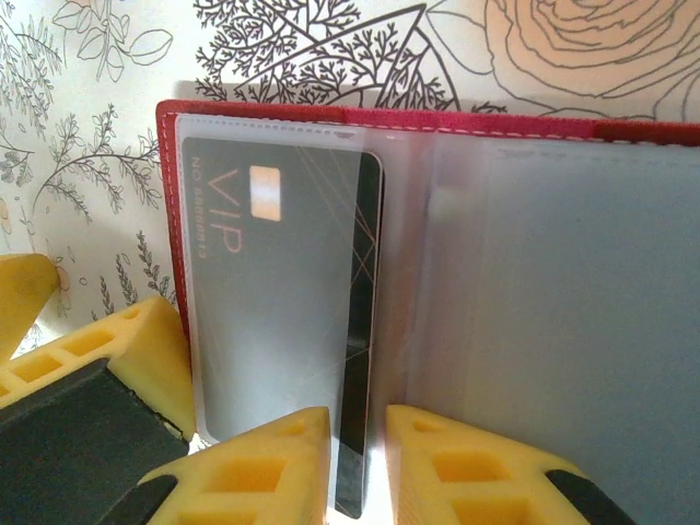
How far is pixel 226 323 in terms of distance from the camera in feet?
0.368

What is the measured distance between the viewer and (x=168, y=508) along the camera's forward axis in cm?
5.6

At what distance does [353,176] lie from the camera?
82 millimetres

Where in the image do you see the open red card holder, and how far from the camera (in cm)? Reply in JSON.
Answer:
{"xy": [172, 197], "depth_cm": 11.5}

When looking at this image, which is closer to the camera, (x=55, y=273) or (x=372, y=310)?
(x=372, y=310)

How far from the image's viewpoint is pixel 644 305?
2.48 inches

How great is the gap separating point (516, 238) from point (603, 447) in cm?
3.8

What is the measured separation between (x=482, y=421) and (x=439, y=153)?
51 mm

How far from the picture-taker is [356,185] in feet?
0.269

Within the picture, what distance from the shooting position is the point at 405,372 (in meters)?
0.088

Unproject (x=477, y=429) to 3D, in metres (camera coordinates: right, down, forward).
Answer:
(0.022, 0.030, 0.077)

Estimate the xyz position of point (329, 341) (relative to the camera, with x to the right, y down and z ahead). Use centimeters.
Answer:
(-0.5, 1.8, 9.5)

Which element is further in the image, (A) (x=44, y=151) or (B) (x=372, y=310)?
(A) (x=44, y=151)

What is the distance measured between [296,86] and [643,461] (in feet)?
0.310

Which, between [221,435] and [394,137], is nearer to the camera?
[394,137]

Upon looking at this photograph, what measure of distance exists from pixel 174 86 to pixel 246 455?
0.314ft

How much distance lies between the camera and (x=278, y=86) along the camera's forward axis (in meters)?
0.095

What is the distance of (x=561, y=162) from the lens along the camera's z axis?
0.211ft
